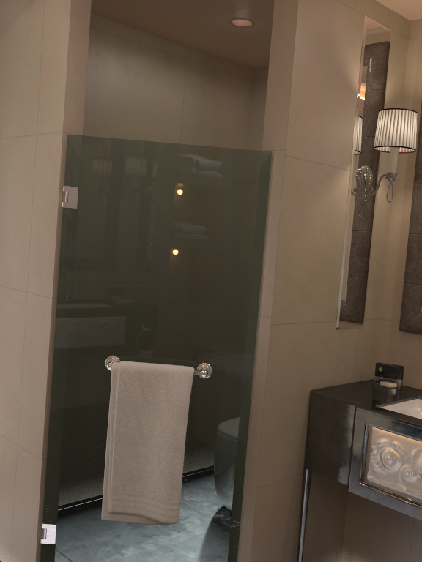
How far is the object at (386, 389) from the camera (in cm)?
275.4
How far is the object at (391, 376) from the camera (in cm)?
284.5
